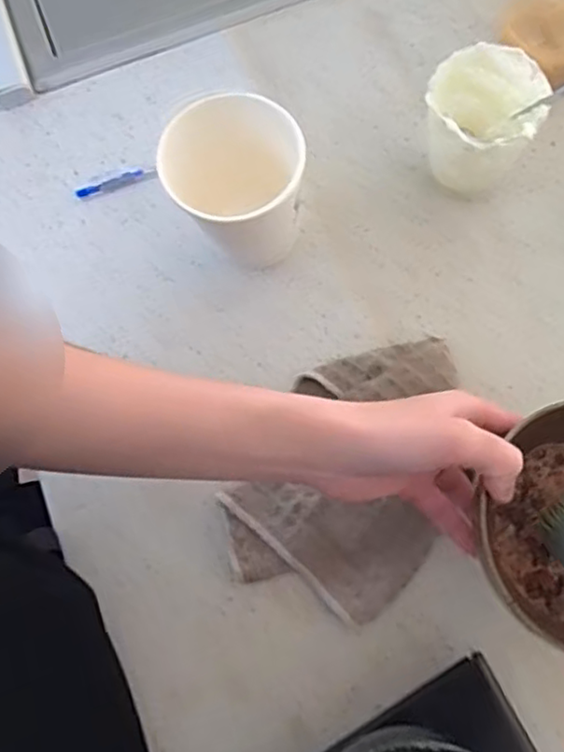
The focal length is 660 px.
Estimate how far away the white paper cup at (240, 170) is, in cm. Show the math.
Opposite edges: (246, 92), (246, 267)
Real size ≈ 11.9 cm
Size in pixels = 267 - 92 = 175 px
Distance from the camera = focal length * real size / size in pixels = 660 * 11.9 / 175 = 44.9 cm
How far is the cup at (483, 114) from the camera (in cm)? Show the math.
Opposite edges: (481, 41), (481, 195)
Real size ≈ 11.1 cm
Size in pixels = 195 - 41 = 154 px
Distance from the camera = focal length * real size / size in pixels = 660 * 11.1 / 154 = 47.6 cm
